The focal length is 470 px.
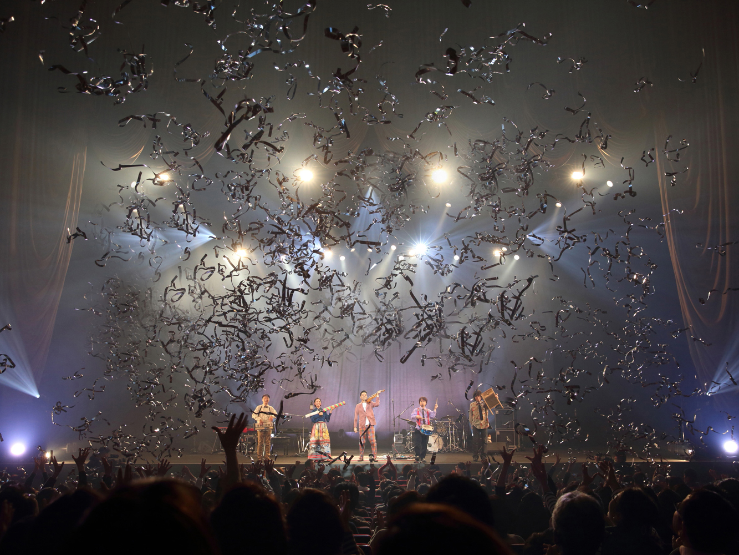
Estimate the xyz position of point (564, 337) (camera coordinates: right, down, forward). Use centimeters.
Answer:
(566, 173, 1374)

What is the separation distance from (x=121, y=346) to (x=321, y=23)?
34.4ft

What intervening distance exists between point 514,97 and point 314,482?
617cm

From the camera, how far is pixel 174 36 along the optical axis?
6.00 metres

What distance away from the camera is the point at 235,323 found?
40.6ft

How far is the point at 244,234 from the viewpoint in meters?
7.18

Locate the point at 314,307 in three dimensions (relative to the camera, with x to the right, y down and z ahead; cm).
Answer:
(-186, 100, 1591)

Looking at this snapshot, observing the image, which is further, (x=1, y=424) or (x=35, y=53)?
(x=1, y=424)

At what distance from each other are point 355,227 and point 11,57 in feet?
29.0

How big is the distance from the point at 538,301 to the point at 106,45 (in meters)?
13.1

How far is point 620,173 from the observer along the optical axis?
9576 millimetres

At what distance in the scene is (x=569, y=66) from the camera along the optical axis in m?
6.62

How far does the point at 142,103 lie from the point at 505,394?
501 inches

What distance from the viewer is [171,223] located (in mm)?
11845

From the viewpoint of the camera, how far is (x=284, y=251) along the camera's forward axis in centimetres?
720

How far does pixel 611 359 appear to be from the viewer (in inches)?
535

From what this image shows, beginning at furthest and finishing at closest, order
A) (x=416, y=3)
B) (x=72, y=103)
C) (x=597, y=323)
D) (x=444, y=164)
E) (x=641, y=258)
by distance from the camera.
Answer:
1. (x=597, y=323)
2. (x=641, y=258)
3. (x=444, y=164)
4. (x=72, y=103)
5. (x=416, y=3)

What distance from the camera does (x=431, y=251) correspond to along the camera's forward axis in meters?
14.7

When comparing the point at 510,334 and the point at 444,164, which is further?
the point at 510,334

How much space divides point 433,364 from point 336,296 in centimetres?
398

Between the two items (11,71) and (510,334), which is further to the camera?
(510,334)

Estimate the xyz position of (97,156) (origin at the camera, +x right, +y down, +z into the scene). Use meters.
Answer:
(-4.92, -2.19, 8.61)

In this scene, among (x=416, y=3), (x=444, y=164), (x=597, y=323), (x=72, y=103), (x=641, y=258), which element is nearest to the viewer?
(x=416, y=3)
